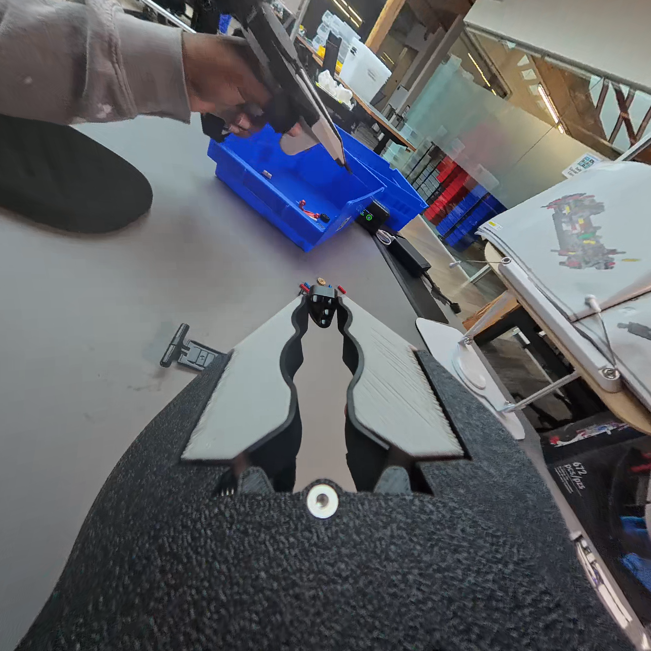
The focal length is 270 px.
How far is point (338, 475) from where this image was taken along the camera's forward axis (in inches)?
9.05

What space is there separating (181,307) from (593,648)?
0.275 meters

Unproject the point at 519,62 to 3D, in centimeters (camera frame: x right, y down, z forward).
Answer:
(277.9, -375.7, 390.3)

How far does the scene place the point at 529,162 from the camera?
3607 mm

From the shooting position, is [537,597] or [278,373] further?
[278,373]

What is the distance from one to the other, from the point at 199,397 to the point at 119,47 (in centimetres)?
33.3

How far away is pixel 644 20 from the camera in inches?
111.76

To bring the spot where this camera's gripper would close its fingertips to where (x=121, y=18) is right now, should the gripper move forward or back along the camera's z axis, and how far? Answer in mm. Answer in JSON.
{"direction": "forward", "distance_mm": 78}

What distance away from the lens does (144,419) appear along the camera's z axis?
180mm

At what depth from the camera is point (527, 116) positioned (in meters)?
3.713

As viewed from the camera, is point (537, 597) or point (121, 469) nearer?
point (537, 597)

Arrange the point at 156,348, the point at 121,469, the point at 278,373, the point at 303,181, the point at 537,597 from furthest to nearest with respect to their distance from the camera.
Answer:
1. the point at 303,181
2. the point at 156,348
3. the point at 278,373
4. the point at 121,469
5. the point at 537,597

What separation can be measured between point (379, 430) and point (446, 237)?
538.3 cm

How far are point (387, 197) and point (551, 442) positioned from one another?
2.017ft

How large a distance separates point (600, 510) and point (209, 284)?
0.587m

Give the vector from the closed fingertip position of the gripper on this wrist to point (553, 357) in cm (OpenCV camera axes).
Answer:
(122.5, 18.9, 131.6)

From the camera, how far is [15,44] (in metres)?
0.214

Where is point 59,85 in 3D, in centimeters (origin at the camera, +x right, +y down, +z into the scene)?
(-23.1, -20.8, 23.7)

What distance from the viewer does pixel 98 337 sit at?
194 mm

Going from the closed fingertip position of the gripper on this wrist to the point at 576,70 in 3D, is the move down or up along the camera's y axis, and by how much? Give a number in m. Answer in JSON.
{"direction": "up", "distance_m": 3.122}

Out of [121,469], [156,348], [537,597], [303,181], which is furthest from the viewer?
[303,181]

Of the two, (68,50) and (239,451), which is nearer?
(239,451)

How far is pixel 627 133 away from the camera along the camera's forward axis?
9.704 feet

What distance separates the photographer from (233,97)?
0.281 m

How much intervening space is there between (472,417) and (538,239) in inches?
17.97

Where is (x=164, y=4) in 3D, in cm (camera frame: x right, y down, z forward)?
(-129.2, -257.5, 218.9)

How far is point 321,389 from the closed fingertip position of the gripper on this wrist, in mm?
149
